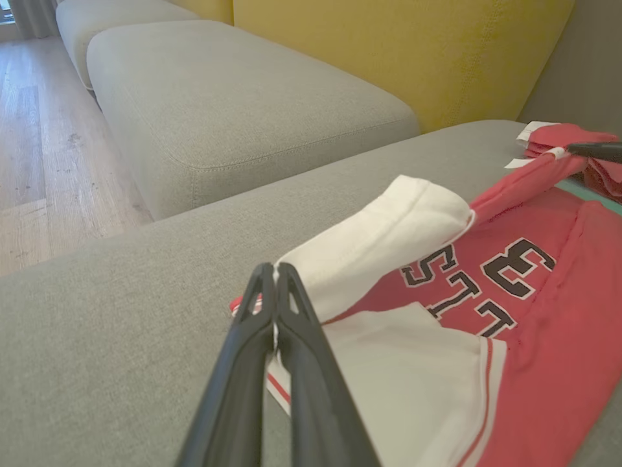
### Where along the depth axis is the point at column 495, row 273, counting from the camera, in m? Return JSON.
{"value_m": 0.274}

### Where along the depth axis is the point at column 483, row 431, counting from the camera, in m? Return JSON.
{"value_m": 0.170}

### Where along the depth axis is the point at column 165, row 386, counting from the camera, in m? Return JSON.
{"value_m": 0.185}

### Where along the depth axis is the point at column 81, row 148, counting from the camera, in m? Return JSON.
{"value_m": 1.109}

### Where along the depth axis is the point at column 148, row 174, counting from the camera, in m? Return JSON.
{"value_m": 0.549}

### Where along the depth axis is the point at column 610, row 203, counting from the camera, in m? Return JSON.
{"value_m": 0.389}

